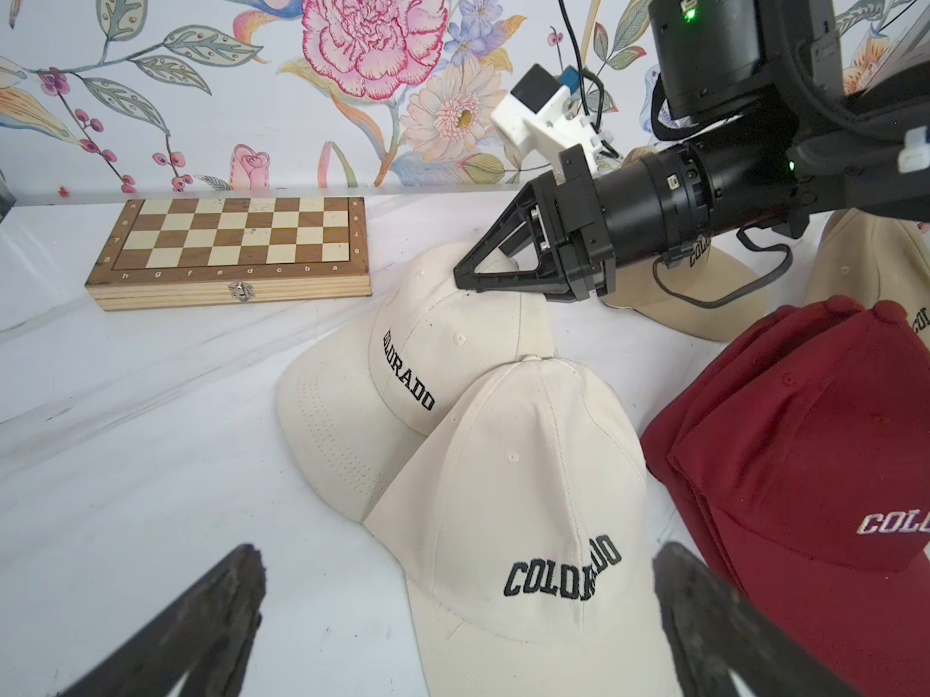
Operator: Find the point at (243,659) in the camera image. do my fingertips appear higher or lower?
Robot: higher
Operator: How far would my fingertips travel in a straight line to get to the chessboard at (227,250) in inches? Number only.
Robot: 15.1
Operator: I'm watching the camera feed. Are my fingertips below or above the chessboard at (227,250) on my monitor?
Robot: below
